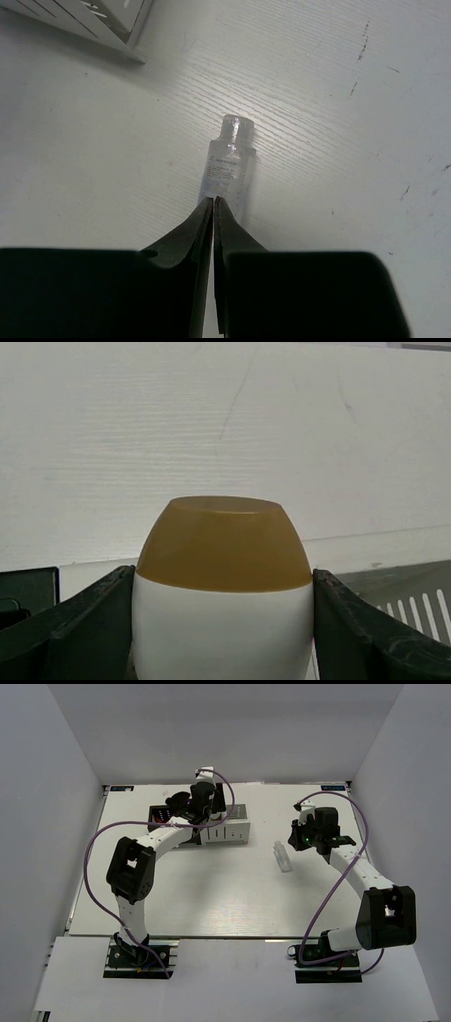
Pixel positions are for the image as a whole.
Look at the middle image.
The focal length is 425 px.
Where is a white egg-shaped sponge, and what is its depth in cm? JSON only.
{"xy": [223, 635], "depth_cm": 12.0}
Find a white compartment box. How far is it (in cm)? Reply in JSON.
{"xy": [425, 597], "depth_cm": 22.1}
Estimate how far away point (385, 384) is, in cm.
38.6
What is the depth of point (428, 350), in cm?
40.7
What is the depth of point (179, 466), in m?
0.328
